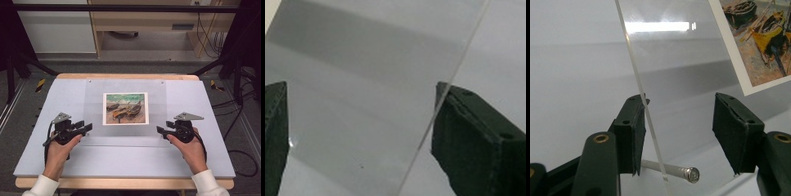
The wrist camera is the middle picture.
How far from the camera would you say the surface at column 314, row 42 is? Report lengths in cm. 21.9
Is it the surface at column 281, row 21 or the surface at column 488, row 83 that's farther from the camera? surface at column 281, row 21
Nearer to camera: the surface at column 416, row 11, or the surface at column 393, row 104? surface at column 393, row 104
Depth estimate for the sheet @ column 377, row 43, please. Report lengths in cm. 21.6
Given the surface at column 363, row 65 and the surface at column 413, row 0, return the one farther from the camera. surface at column 413, row 0
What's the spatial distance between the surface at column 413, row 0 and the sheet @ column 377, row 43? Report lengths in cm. 4.7
